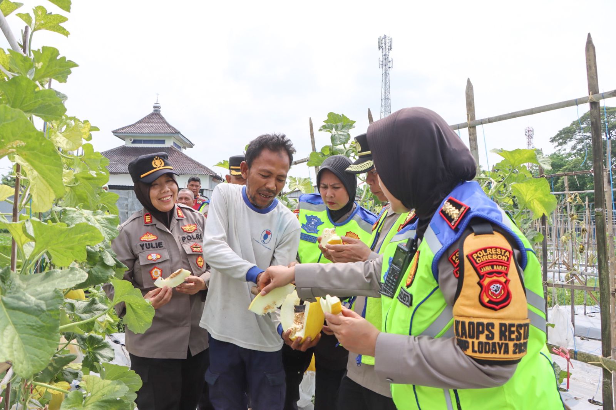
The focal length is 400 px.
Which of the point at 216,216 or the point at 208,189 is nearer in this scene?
the point at 216,216

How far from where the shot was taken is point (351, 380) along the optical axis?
2061 millimetres

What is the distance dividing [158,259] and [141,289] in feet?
0.67

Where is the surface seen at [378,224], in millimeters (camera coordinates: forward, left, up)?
(2244, -397, -107)

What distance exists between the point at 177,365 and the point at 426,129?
211cm

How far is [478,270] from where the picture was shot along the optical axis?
97 centimetres

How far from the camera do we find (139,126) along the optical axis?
29203 millimetres

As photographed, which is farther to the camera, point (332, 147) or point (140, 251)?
point (332, 147)

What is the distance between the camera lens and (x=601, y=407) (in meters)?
3.55

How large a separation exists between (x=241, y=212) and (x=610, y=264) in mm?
2738

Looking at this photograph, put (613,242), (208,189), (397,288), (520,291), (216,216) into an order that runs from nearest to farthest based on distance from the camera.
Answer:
(520,291) < (397,288) < (216,216) < (613,242) < (208,189)

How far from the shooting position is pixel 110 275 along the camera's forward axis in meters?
1.23

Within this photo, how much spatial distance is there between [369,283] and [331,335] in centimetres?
89

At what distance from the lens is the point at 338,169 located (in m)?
2.90

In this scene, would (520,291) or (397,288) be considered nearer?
(520,291)

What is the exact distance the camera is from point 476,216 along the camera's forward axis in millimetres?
1036

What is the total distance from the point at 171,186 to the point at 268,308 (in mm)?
1142

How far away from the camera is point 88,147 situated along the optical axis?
1386 mm

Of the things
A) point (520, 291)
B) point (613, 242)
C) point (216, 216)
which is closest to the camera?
point (520, 291)

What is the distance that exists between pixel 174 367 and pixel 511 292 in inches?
83.6

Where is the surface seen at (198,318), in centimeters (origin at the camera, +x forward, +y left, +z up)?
(260, 71, -74)

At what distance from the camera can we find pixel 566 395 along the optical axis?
376 centimetres

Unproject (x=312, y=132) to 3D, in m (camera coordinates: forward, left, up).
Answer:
(5.34, -0.05, 0.97)
